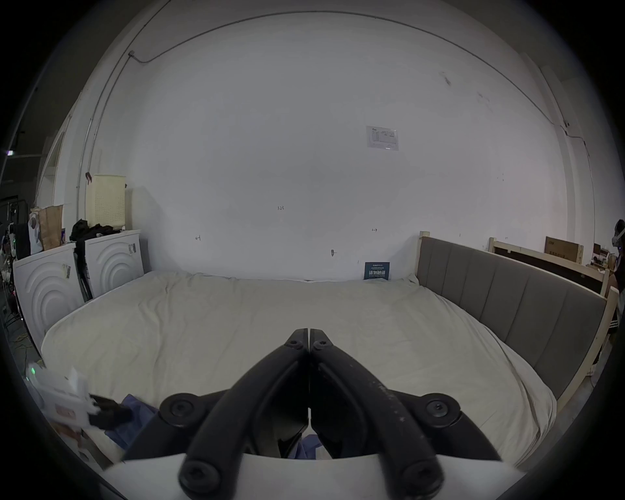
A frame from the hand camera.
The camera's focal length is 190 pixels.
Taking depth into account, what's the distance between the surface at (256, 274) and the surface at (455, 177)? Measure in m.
1.64 m
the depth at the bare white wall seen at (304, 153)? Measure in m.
1.07 m
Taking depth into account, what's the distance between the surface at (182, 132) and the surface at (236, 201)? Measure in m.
0.83 m
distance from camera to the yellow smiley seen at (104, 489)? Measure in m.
This image doesn't seem to have a yellow smiley in it.
